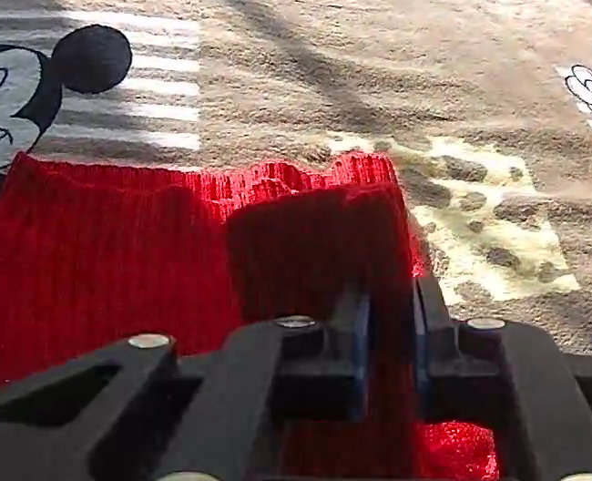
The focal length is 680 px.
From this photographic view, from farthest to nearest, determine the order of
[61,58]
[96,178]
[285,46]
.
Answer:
[285,46]
[61,58]
[96,178]

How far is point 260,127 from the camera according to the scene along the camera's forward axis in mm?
422

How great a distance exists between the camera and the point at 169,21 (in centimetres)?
46.7

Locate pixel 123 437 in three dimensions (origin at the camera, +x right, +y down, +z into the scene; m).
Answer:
(-0.021, 0.024, 0.079)

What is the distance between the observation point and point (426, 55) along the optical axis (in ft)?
1.677

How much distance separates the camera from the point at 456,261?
39.3 cm

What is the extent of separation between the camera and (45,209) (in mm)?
336

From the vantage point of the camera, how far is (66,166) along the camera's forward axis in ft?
1.188

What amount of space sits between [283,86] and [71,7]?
0.169 meters

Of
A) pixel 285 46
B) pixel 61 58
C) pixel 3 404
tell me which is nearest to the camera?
pixel 3 404

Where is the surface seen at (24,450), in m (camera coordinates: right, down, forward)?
(-0.031, 0.025, 0.071)

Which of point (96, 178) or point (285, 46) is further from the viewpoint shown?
point (285, 46)

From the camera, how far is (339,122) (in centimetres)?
44.1

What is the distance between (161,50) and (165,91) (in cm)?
4.2

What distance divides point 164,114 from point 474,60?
0.262m

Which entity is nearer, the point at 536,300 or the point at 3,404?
the point at 3,404

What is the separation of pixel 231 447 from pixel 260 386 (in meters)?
0.015

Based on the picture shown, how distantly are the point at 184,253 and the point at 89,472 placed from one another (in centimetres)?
27.3

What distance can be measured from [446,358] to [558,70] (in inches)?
20.26

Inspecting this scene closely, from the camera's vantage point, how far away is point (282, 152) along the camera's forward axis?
0.412m

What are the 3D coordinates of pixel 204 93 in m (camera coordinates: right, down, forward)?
(-0.060, -0.093, 0.428)

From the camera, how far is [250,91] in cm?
44.0

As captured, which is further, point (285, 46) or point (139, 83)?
point (285, 46)
